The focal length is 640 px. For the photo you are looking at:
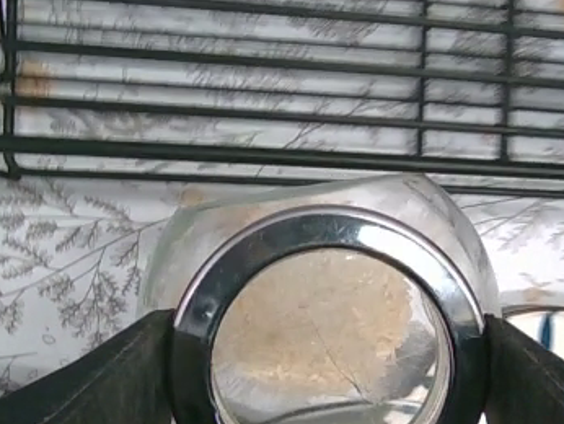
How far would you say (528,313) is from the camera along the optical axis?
346 millimetres

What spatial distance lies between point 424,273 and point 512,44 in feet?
0.888

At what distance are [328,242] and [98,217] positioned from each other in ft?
0.805

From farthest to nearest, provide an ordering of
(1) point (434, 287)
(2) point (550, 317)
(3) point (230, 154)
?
(2) point (550, 317), (3) point (230, 154), (1) point (434, 287)

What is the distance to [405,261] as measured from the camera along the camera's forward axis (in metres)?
0.129

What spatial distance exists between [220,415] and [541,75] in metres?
0.303

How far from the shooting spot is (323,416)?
0.136 meters

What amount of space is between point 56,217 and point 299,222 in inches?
9.92

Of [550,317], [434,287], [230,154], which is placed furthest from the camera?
[550,317]

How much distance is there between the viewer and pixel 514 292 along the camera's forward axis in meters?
0.358

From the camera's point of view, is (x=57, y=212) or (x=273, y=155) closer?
(x=273, y=155)

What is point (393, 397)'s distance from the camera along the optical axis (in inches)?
5.34

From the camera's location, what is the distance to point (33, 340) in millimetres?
349

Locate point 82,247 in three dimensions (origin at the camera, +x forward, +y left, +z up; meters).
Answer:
(0.350, 0.106, -0.019)

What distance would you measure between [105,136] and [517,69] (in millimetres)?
230

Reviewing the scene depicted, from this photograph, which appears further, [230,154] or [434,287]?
[230,154]

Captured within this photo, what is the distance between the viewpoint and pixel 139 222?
1.152 ft

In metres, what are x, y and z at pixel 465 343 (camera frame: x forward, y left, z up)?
(0.130, -0.038, -0.027)

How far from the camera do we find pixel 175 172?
1.154ft

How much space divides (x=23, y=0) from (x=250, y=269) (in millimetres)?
281

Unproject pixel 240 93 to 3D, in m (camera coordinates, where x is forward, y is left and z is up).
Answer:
(0.353, 0.022, 0.063)

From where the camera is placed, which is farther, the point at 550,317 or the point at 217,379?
the point at 550,317

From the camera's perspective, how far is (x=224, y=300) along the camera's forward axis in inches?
5.10
